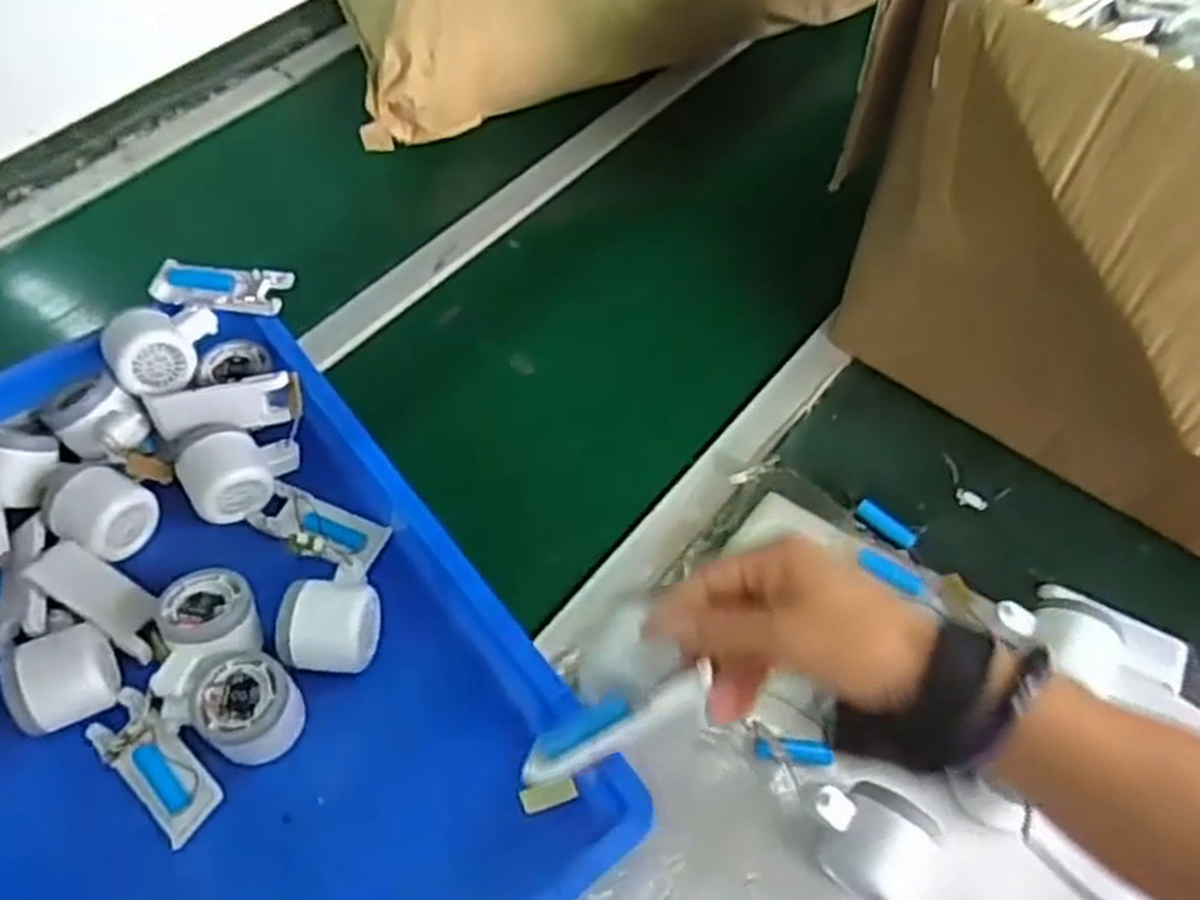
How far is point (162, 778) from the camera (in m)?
0.583
